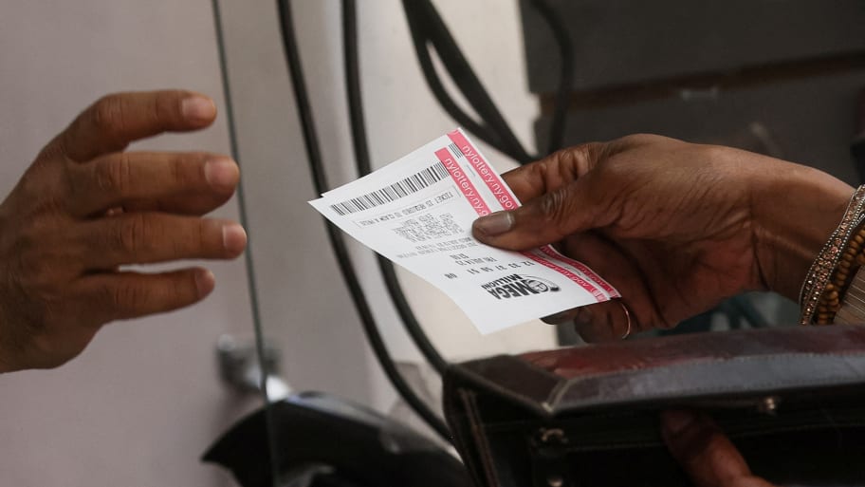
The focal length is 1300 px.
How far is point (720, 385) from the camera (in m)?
0.48
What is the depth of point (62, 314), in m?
0.64
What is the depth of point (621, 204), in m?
0.67
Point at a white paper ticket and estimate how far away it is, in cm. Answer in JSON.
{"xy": [444, 241], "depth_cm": 62.9}
